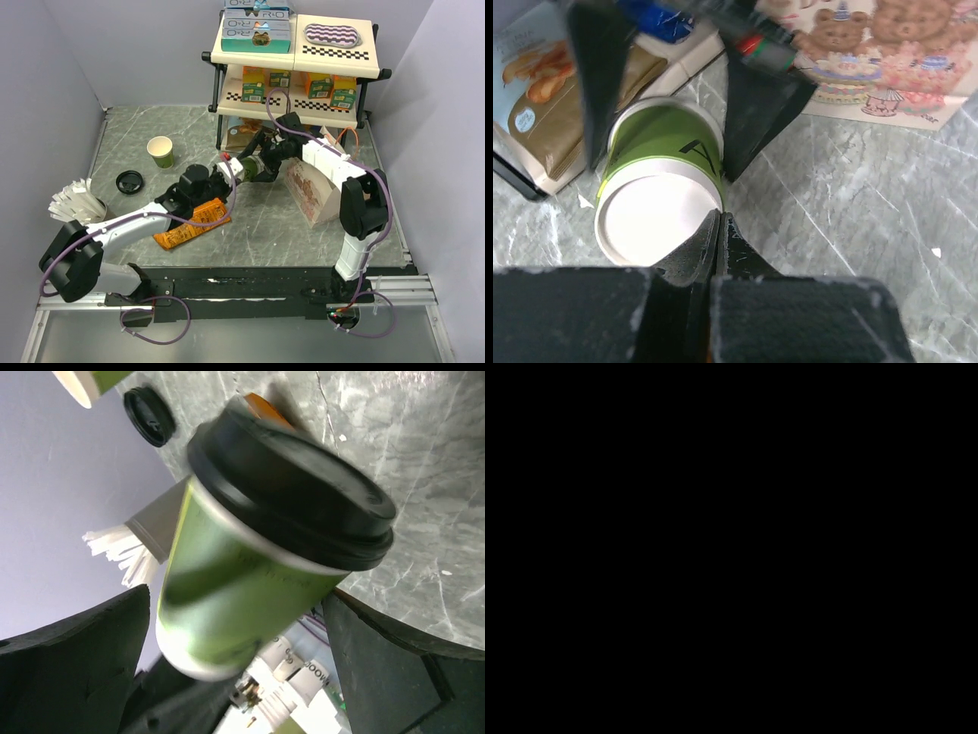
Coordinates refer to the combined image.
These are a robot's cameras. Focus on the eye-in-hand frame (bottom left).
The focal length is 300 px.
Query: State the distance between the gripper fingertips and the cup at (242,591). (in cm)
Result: It's 4.3cm.
